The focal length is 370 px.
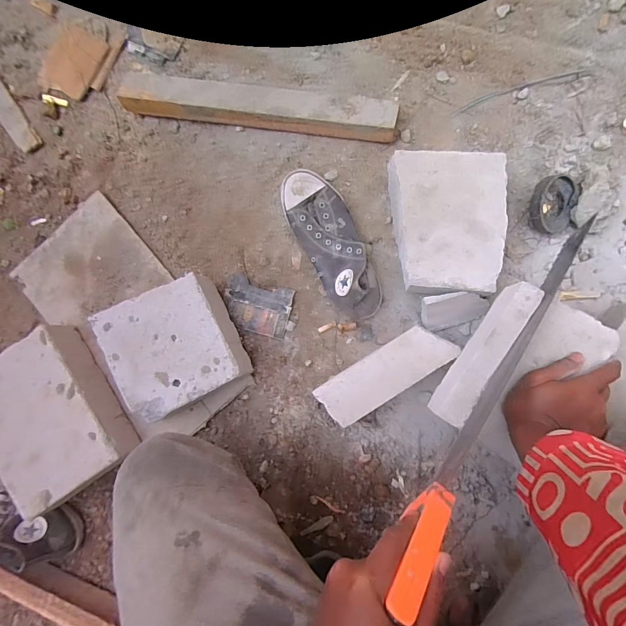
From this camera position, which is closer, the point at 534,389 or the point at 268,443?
the point at 534,389

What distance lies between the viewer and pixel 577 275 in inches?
22.41

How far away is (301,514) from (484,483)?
298mm

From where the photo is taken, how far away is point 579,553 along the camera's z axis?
243 mm

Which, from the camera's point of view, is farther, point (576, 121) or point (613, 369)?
point (576, 121)

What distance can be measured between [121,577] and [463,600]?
48.0 cm

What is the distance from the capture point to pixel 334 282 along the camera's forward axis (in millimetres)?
606

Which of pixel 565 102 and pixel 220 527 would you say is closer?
pixel 220 527

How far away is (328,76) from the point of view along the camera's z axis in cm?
65.7

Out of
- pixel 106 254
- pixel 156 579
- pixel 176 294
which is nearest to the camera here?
pixel 156 579

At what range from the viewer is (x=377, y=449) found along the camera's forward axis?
60.5 centimetres

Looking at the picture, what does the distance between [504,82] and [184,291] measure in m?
0.634

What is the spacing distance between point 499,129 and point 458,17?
8.49 inches

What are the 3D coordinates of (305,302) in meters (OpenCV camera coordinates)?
(-0.013, -0.019, 0.649)

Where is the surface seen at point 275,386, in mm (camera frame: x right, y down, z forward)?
(-65, 129, 641)

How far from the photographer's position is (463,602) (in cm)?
54.6

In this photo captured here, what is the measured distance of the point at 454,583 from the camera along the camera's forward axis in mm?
567

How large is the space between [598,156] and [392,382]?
49.4 centimetres

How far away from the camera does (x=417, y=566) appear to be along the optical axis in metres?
0.279

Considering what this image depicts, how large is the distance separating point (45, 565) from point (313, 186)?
811 millimetres

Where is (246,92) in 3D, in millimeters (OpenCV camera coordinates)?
(-115, -380, 640)

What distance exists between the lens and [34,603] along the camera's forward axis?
0.623 m

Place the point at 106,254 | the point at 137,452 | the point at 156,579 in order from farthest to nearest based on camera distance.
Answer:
1. the point at 106,254
2. the point at 137,452
3. the point at 156,579
